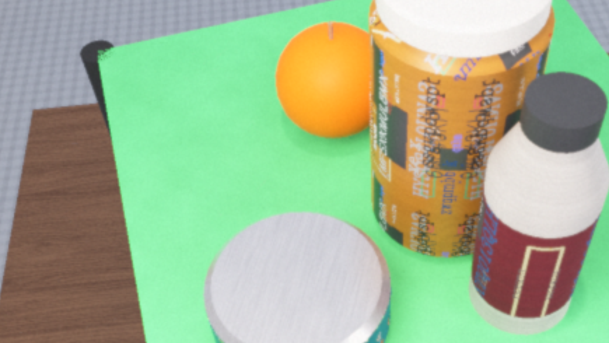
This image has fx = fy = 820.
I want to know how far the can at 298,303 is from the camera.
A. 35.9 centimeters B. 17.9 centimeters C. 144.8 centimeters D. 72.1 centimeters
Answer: A.
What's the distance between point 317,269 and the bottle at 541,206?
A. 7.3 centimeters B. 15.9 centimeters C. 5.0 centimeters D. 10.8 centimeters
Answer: D.
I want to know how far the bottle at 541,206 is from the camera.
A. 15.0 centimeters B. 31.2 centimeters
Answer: B.
